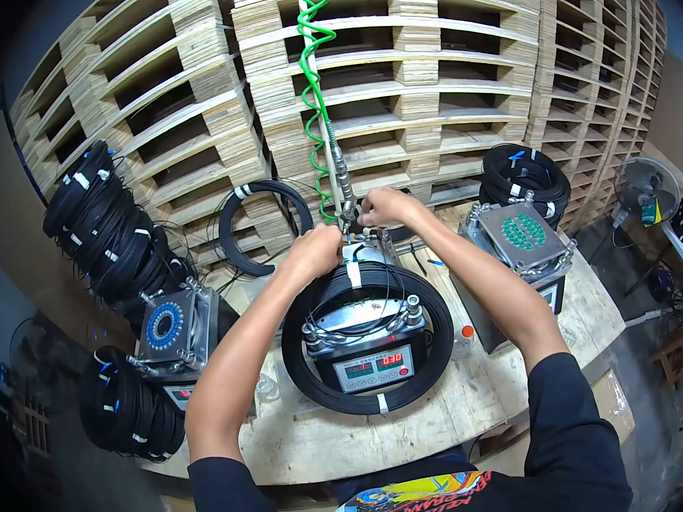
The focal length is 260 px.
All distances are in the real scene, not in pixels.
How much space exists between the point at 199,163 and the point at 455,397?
3.367ft

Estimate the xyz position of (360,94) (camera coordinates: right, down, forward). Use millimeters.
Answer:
(47, -472, 661)

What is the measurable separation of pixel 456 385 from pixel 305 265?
491 mm

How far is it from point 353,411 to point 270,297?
30.3 cm

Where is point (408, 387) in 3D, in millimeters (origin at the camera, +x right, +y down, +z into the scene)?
(128, 260, 456)

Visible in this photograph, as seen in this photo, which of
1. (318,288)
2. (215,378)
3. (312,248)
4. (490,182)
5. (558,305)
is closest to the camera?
(215,378)

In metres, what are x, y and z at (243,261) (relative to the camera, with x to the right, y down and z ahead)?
(-0.334, 0.019, 0.846)

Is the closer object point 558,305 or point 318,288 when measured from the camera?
point 318,288

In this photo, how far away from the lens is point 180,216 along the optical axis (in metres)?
0.851

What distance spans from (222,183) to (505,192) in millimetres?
970

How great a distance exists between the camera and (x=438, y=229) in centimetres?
35.1

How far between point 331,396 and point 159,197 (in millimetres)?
849

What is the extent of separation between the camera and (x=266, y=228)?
0.980 m

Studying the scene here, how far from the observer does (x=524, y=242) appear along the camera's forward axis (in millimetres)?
450

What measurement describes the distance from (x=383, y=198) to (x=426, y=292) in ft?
0.570

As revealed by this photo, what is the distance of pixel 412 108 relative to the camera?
0.718 m

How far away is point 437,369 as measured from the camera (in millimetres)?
440

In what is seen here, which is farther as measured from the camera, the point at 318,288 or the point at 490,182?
the point at 490,182

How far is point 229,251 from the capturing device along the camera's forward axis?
82.4cm

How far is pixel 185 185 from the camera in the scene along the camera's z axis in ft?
2.484

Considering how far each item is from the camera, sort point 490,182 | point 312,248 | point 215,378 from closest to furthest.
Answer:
1. point 215,378
2. point 312,248
3. point 490,182

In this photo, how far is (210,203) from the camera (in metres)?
0.871
